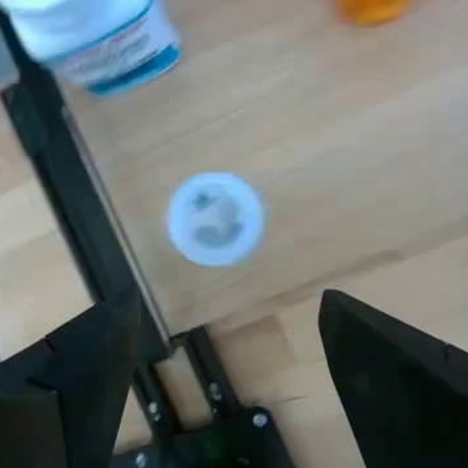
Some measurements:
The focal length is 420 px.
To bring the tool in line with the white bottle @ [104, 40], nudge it left.
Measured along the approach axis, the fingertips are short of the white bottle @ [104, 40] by 5.4 centimeters.
